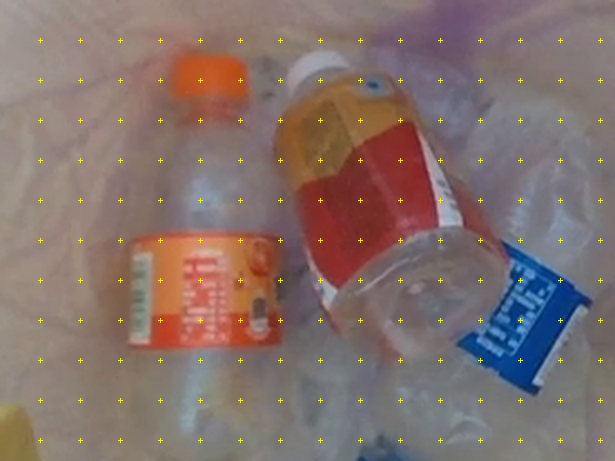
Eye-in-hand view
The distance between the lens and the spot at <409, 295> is 0.293 meters.
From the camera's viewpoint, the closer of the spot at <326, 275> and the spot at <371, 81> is the spot at <326, 275>.
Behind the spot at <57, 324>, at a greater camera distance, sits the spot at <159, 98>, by 0.050 meters.
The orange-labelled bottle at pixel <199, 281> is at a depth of 0.326 meters.
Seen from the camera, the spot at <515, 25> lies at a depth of 0.316 meters.
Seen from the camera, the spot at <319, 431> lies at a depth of 0.364 meters.
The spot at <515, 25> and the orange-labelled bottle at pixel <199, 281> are 0.150 meters apart.
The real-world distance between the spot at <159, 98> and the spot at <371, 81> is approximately 0.087 meters.
